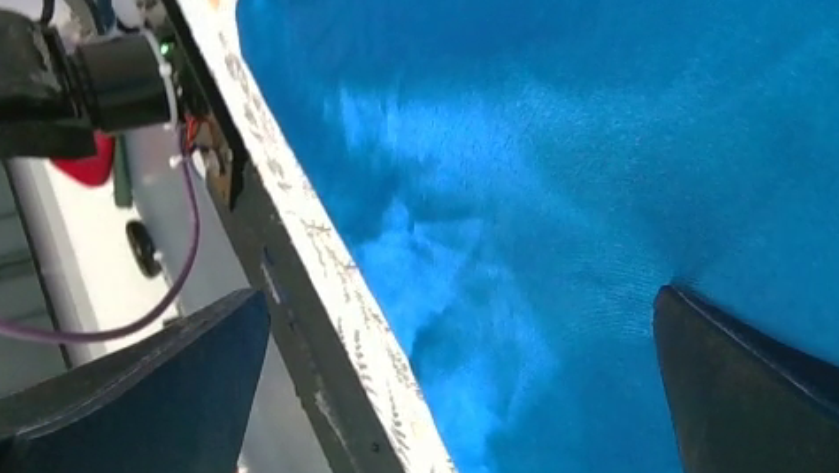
1. Give me the side offset to the blue cloth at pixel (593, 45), measured from the fingertips.
2.8 centimetres to the right
2. What is the depth gap between the gripper fingertips and the blue cloth, along the approach direction only?
4.0 centimetres
